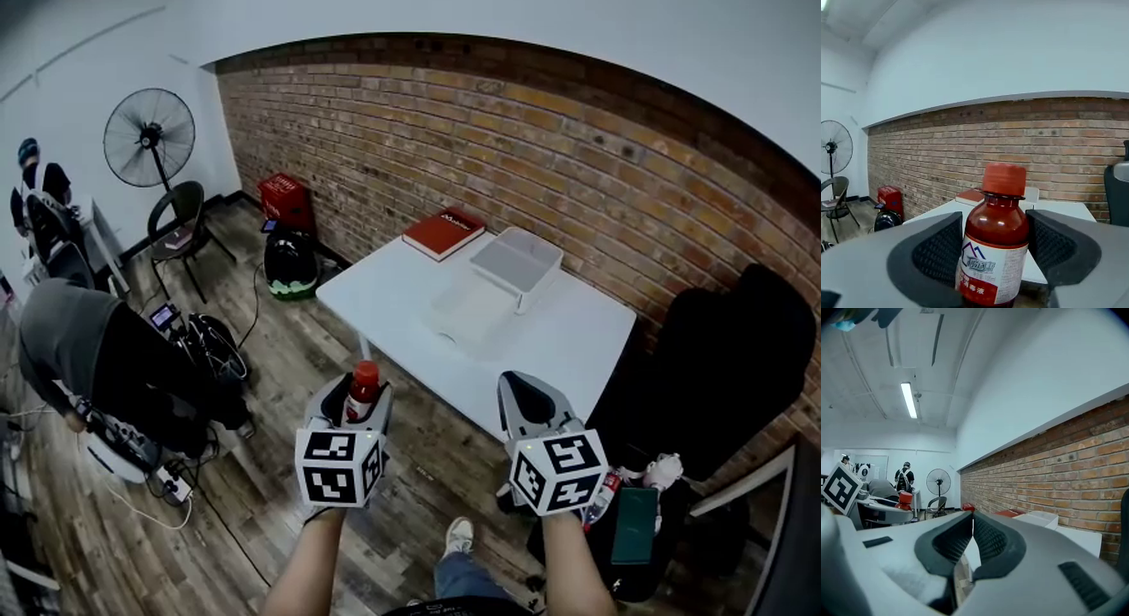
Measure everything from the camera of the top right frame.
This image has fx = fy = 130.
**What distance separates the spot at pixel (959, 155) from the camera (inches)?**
42 in.

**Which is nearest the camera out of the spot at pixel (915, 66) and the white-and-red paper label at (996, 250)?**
The white-and-red paper label at (996, 250).

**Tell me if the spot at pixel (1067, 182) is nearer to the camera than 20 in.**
No.

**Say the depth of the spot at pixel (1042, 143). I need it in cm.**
75 cm.

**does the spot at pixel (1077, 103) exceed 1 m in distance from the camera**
No.

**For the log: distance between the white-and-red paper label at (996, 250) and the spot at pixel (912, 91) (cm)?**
149 cm.

